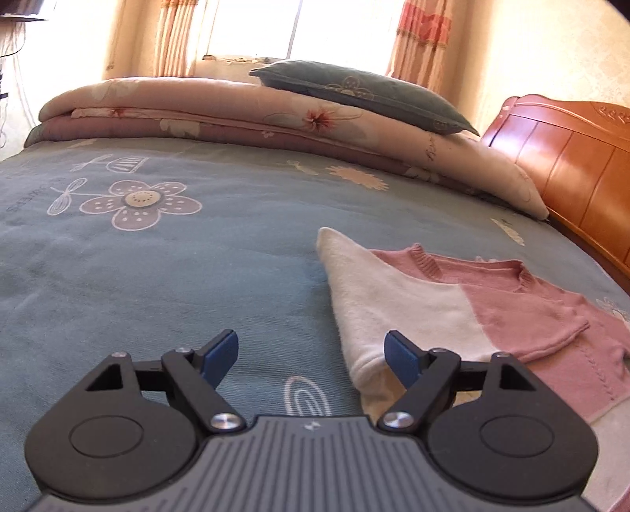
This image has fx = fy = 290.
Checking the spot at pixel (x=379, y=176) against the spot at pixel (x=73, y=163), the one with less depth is the spot at pixel (x=73, y=163).
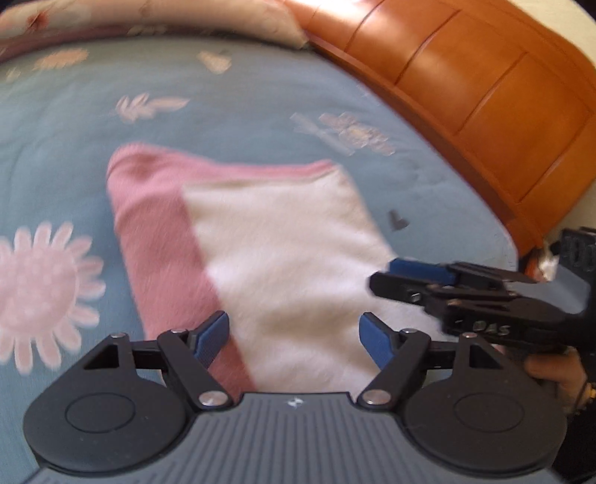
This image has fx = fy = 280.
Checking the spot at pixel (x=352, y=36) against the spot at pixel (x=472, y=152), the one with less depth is the spot at pixel (x=472, y=152).
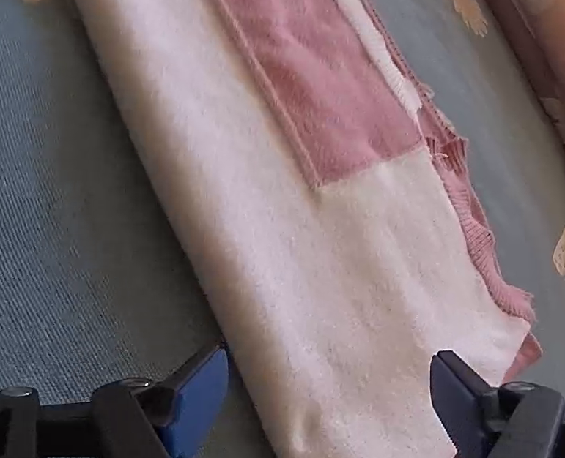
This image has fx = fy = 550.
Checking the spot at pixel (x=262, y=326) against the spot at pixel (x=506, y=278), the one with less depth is the spot at pixel (x=262, y=326).
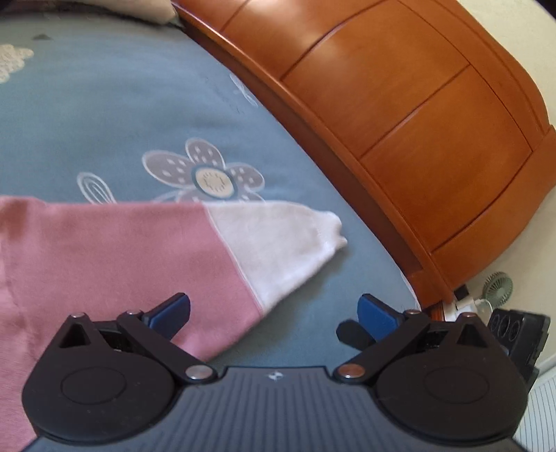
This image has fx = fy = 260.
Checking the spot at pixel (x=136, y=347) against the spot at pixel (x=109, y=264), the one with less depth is the spot at pixel (x=136, y=347).
